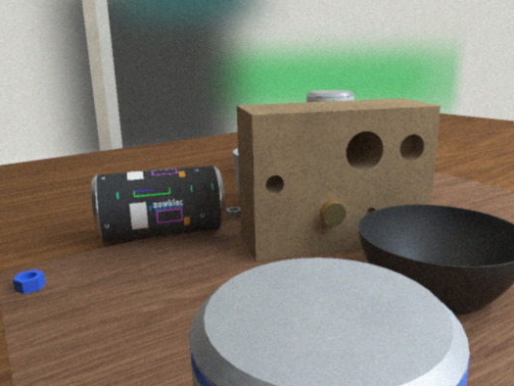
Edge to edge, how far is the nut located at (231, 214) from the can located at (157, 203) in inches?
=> 0.5
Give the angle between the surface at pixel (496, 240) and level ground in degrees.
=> 68
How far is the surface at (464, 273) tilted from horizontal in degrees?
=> 81
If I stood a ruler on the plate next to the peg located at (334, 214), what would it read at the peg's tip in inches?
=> 0.4
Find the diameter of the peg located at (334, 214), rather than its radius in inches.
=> 0.8
